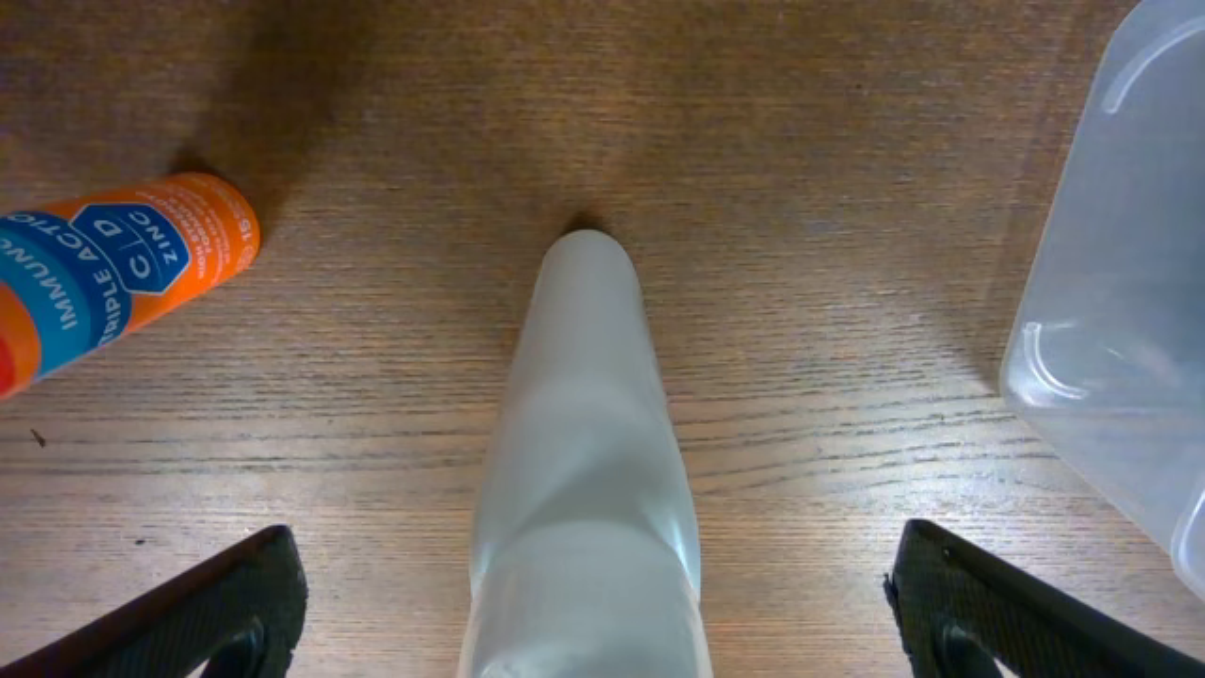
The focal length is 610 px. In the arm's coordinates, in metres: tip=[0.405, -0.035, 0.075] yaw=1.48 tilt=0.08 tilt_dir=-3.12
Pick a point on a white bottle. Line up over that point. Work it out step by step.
White bottle: at (588, 528)
Spot straight below the gripper: (603, 349)
Gap right in the image ~ -0.001 m
Gap up in the image ~ 0.018 m, ignoring height (the point only appears below the landing spot because of the viewpoint)
Image right, in the arm's axes = (cos(yaw), sin(yaw)) = (cos(1.48), sin(1.48)) = (0.091, 0.996)
Image up, in the arm's axes = (-sin(yaw), cos(yaw)) = (-0.996, 0.091)
Move = gap right * image right + gap up * image up = -0.001 * (0.091, 0.996) + 0.018 * (-0.996, 0.091) = (-0.018, 0.001) m
Goal = tip + move = (0.405, -0.035) + (-0.018, 0.001) = (0.387, -0.034) m
Distance to move = sqrt((-0.018)**2 + 0.001**2) = 0.018 m
Already lined up (within 0.02 m)? 0.018 < 0.02, so yes
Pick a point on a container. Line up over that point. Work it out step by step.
Container: at (110, 255)
Spot straight below the gripper: (603, 349)
Gap right in the image ~ -0.092 m
Gap up in the image ~ 0.039 m
Image right, in the arm's axes = (cos(yaw), sin(yaw)) = (cos(1.48), sin(1.48)) = (0.091, 0.996)
Image up, in the arm's axes = (-sin(yaw), cos(yaw)) = (-0.996, 0.091)
Move = gap right * image right + gap up * image up = -0.092 * (0.091, 0.996) + 0.039 * (-0.996, 0.091) = (-0.047, -0.088) m
Goal = tip + move = (0.405, -0.035) + (-0.047, -0.088) = (0.358, -0.123) m
Distance to move = sqrt((-0.047)**2 + (-0.088)**2) = 0.100 m
Already lined up (within 0.02 m)? 0.100 >= 0.02, so no
